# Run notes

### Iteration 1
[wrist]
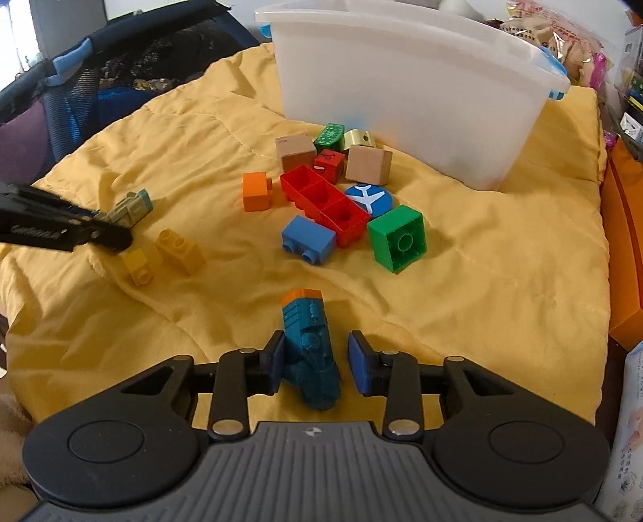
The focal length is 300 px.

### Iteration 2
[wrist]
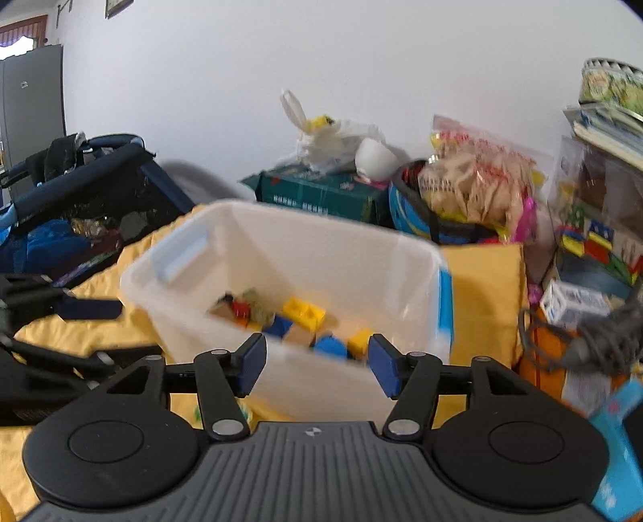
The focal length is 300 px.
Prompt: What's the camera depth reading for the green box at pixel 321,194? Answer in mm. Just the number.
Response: 559

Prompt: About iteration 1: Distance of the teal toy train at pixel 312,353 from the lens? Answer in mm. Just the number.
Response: 120

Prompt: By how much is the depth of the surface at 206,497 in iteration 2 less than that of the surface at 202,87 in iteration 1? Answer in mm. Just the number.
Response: 321

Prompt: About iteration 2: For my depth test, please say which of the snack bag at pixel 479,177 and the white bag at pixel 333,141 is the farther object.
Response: white bag

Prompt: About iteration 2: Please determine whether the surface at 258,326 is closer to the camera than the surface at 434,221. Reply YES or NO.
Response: YES.

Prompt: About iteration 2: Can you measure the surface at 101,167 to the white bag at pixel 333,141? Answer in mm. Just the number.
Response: 504

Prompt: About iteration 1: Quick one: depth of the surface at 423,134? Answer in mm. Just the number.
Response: 225

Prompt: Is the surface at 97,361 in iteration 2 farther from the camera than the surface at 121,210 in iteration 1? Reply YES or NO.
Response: NO.

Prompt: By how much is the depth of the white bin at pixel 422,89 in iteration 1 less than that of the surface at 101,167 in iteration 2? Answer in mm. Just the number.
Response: 304

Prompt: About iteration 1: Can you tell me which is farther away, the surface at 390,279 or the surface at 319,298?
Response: surface at 390,279

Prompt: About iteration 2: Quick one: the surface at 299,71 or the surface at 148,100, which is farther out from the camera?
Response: surface at 148,100

